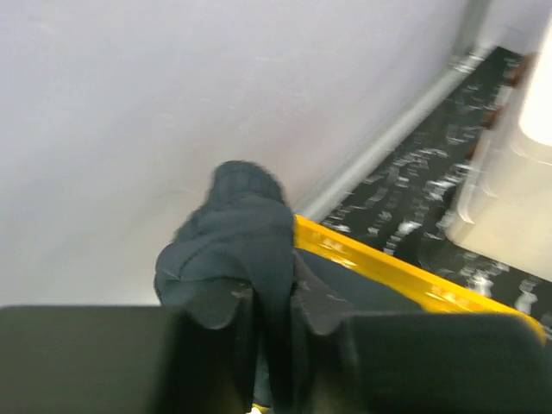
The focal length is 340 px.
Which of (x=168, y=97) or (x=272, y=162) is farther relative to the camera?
(x=272, y=162)

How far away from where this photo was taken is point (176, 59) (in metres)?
0.28

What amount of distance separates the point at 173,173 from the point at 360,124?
362mm

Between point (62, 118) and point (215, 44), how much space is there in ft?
0.47

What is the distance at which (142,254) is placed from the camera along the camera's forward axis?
41.5cm

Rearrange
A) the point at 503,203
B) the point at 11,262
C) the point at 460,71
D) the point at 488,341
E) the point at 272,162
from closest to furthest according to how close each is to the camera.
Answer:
the point at 488,341, the point at 11,262, the point at 503,203, the point at 272,162, the point at 460,71

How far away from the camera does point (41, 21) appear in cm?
20.9

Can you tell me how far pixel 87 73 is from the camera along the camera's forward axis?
9.64 inches

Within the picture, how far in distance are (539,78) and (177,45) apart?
0.32m

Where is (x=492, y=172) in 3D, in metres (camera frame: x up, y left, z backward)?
(0.040, -0.223, -0.346)

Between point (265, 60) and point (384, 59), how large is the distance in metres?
0.25

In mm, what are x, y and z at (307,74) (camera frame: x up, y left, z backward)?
(168, -37, -414)

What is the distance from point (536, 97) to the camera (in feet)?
0.96

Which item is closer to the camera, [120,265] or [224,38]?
[224,38]

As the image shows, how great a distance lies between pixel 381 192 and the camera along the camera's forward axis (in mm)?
555

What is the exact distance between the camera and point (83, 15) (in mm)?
221

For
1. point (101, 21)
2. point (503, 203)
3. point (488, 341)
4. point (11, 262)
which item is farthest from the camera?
point (503, 203)

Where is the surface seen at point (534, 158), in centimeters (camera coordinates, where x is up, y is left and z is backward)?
(4.5, -22.3, -28.8)

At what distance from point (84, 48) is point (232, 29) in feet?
0.42

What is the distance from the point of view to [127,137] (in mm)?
300

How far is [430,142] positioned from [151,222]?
1.540ft

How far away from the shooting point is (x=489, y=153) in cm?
37.8

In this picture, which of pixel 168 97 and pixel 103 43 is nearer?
pixel 103 43
